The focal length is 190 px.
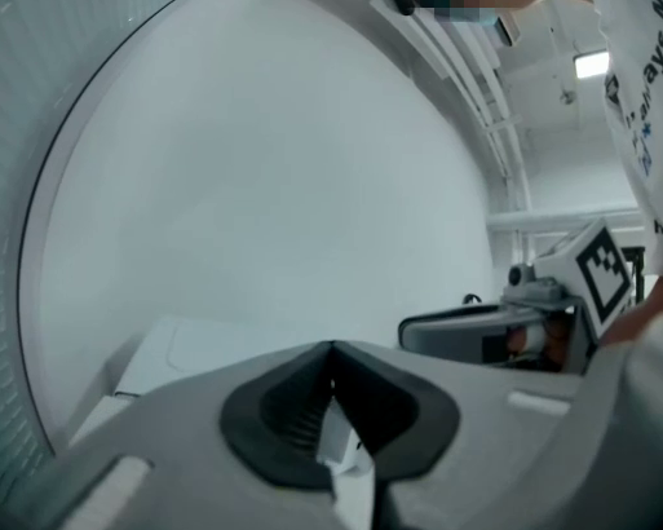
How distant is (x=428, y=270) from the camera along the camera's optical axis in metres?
1.110

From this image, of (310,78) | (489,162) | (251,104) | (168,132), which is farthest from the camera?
(489,162)

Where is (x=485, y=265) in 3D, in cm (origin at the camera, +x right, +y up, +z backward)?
(188.5, -3.9, -207.1)

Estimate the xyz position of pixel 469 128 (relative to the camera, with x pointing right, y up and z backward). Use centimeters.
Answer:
(190.0, 178.8, -196.5)

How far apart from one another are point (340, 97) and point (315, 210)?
56.3 cm

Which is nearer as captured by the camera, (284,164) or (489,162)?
(284,164)

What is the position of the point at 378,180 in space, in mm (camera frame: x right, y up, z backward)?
(214, 380, -820)

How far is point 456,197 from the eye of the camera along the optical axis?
144.1cm

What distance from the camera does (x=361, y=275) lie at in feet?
2.517

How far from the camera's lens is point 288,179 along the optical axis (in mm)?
568

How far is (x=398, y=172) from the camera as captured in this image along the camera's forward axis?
3.017ft

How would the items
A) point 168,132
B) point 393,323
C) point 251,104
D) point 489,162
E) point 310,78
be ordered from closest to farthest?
point 168,132 → point 251,104 → point 310,78 → point 393,323 → point 489,162

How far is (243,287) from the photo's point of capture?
0.502 m

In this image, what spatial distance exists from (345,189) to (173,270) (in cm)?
62.3

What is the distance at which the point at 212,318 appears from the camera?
1.486 feet

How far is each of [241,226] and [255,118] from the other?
1.166 ft

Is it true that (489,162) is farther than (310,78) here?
Yes

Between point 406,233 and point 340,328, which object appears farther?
point 406,233

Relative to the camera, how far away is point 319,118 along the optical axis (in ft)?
2.051

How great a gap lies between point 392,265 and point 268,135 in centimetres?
73.4

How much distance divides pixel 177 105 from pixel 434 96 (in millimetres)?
2084

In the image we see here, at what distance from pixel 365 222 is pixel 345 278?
0.795ft

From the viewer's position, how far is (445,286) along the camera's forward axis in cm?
127.9
